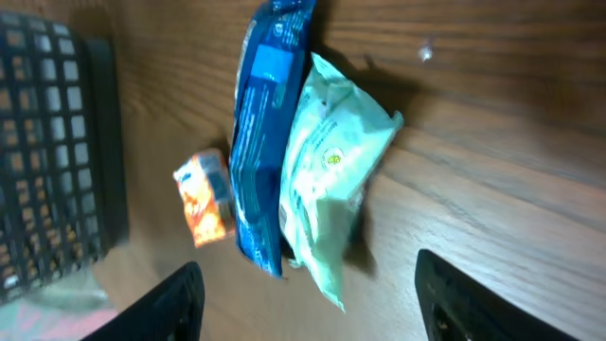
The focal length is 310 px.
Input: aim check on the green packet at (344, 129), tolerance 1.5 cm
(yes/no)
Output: No
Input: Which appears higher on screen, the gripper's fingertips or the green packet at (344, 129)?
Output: The green packet at (344, 129)
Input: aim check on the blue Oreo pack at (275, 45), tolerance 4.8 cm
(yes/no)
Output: No
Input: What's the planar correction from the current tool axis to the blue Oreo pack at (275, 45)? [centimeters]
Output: 1.4 cm left, then 6.3 cm up
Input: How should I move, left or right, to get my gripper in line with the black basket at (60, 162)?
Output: Left
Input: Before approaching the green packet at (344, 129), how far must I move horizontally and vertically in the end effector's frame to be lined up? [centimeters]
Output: 2.0 cm right, then 3.0 cm up
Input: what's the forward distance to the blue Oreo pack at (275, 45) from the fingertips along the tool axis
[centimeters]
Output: 10.2 cm
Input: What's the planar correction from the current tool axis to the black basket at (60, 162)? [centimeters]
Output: 30.8 cm left, then 8.2 cm down
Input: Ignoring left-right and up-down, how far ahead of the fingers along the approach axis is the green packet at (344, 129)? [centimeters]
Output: 6.3 cm
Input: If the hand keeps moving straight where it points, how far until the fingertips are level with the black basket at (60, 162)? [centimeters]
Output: 28.2 cm
